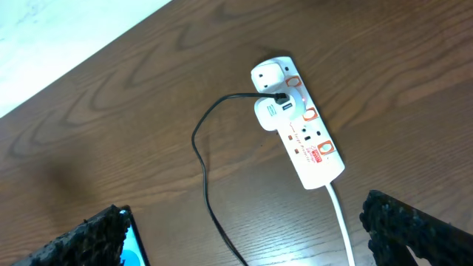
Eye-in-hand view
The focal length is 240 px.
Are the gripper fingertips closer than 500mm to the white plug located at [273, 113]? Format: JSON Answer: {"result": true}
